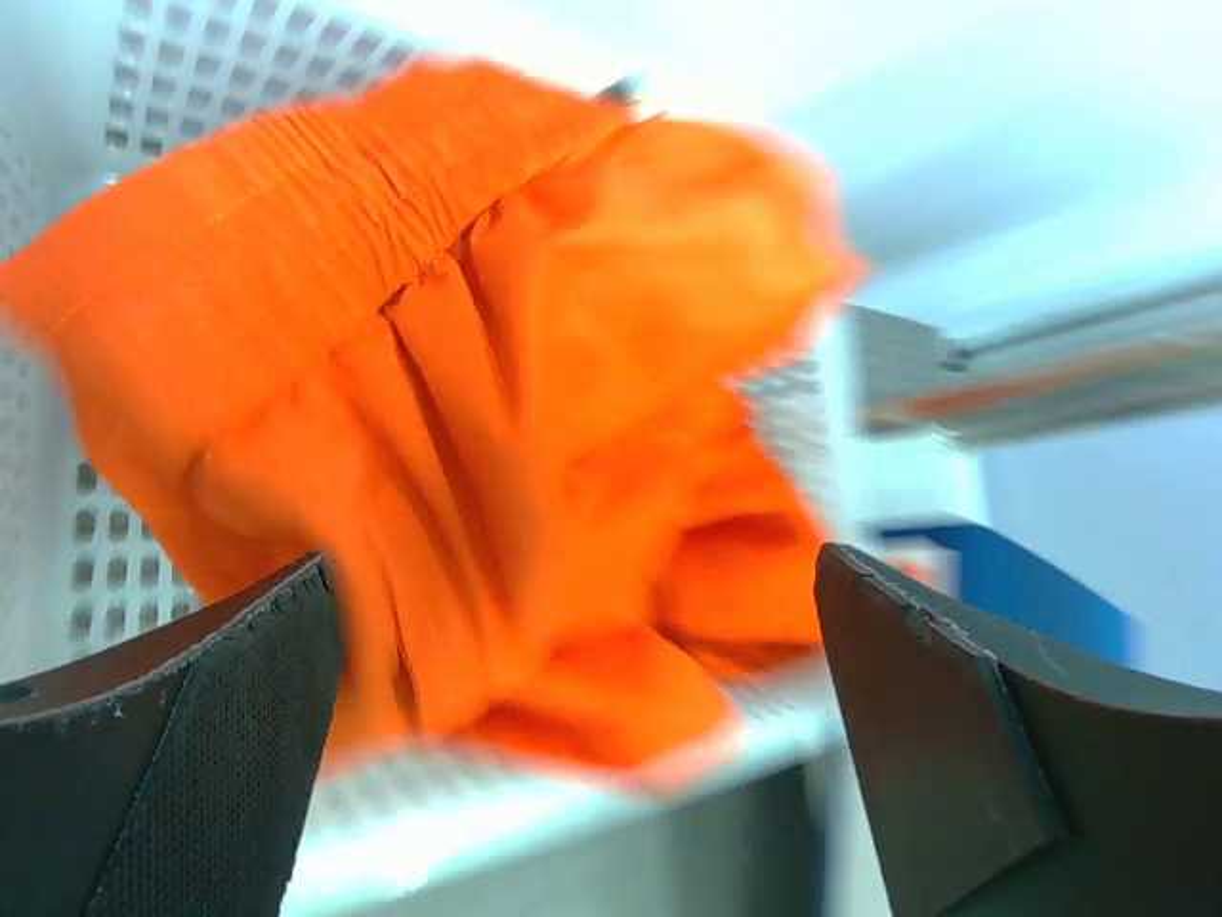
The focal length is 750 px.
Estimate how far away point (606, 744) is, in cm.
23.6
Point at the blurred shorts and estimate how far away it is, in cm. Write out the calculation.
Pixel: (518, 440)
Edge pixels: (408, 736), (440, 64)
Size in the image = √((440 - 408)² + (736 - 64)²) = 673 px
Actual size ≈ 16.3 cm
Distance = focal length × actual size / size in the image = 750 × 16.3 / 673 = 18.2 cm
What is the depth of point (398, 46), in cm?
24.8
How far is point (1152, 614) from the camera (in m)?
0.606
